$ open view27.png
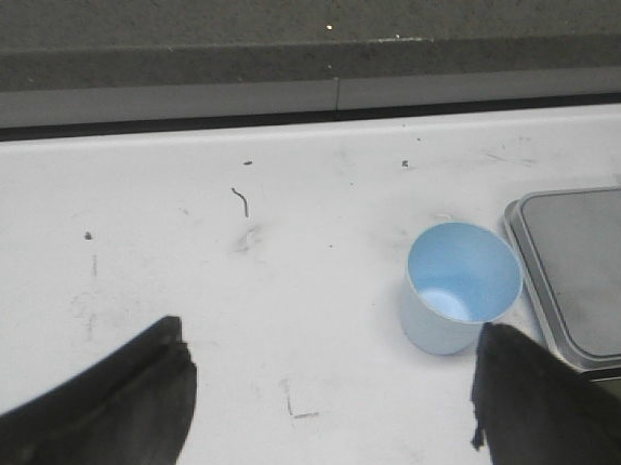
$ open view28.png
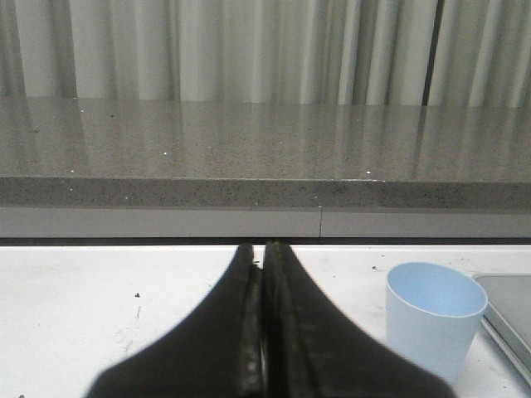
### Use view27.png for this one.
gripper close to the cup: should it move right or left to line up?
right

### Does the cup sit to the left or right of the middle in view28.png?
right

